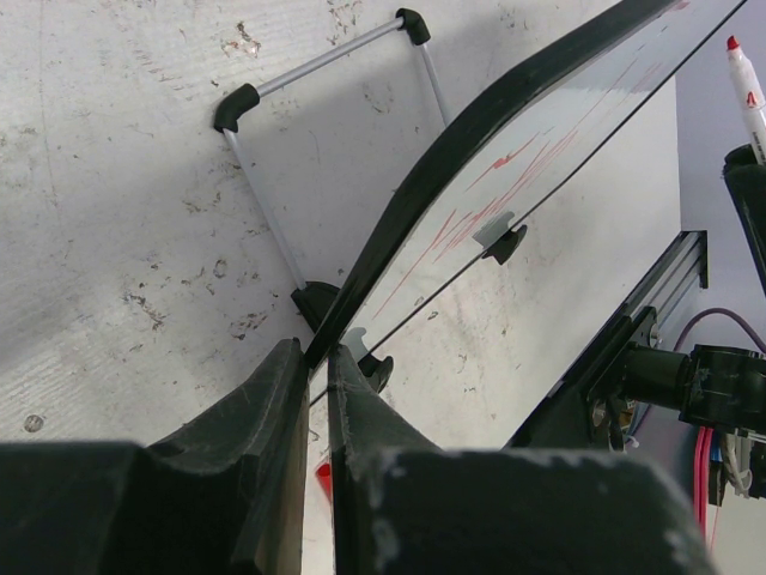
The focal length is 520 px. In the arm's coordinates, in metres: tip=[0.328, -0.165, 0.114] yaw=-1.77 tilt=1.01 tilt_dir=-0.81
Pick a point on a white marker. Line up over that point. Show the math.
White marker: pixel (764, 132)
Spot straight below the gripper: (164, 310)
Gap right in the image ~ 0.207 m
Gap up in the image ~ 0.080 m
Image right, in the arm's axes = (cos(yaw), sin(yaw)) = (cos(-1.77), sin(-1.77)) = (-0.198, -0.980)
Image up, in the arm's axes = (-sin(yaw), cos(yaw)) = (0.980, -0.198)
Move = gap right * image right + gap up * image up = 0.207 * (-0.198, -0.980) + 0.080 * (0.980, -0.198) = (0.037, -0.219) m
New position = tip + move = (0.328, -0.165) + (0.037, -0.219) = (0.365, -0.384) m
Length of the move = sqrt(0.037**2 + (-0.219)**2) = 0.222 m
Lined up already (within 0.02 m)? 0.222 >= 0.02, so no
